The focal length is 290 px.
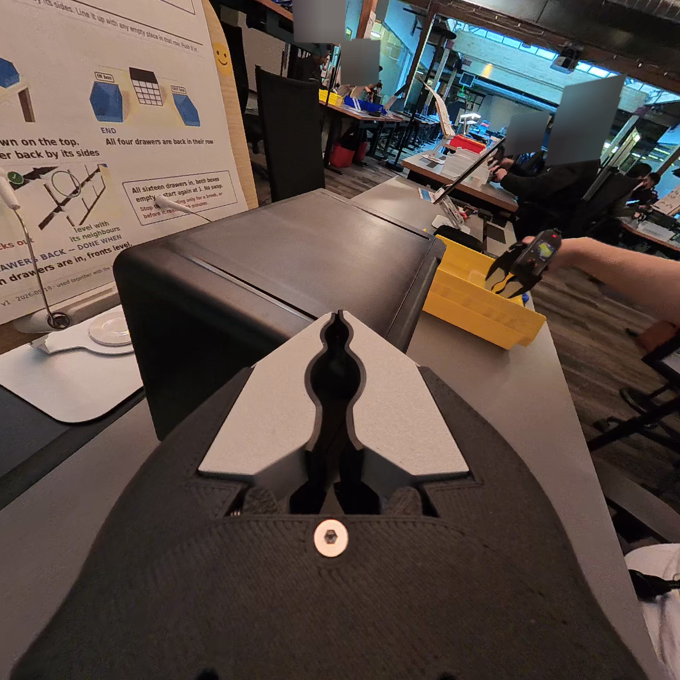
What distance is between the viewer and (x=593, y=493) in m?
0.40

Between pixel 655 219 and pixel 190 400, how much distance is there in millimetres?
5489

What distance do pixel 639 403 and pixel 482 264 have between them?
202.6 centimetres

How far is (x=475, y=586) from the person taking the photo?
0.04 meters

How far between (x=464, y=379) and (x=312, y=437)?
0.48 m

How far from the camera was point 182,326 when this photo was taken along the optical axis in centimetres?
15.9

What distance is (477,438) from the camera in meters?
0.07

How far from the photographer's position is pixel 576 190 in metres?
1.69

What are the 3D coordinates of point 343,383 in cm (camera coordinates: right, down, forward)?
(0.2, 2.0, 13.5)

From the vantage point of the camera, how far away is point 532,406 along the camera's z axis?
0.50m

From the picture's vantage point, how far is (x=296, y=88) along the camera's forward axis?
920mm

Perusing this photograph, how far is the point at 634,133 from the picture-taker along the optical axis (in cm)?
144.1

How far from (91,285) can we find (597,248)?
705 millimetres

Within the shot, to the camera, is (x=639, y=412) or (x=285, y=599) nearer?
(x=285, y=599)

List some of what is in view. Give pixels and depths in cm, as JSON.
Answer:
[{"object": "thin metal stand", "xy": [37, 265], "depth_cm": 19.0}, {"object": "yellow bin", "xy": [478, 323], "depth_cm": 59.0}, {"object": "black cabinet", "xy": [294, 250], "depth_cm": 20.4}, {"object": "printed instruction poster", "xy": [110, 147], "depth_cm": 21.9}]

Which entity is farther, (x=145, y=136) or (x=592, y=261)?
(x=592, y=261)

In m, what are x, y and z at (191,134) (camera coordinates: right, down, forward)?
(-0.144, -0.199, 0.276)

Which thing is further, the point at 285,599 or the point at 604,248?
the point at 604,248
